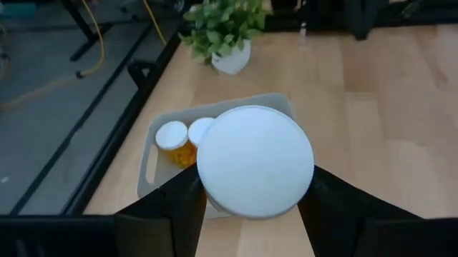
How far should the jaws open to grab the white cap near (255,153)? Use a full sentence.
From the image, the width of the white cap near (255,153) is estimated at 4.3 cm.
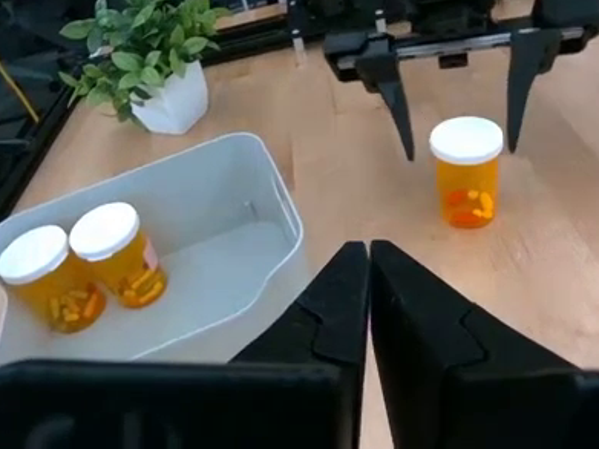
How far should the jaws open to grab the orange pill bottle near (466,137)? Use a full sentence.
From the image, the width of the orange pill bottle near (466,137) is estimated at 3.7 cm.
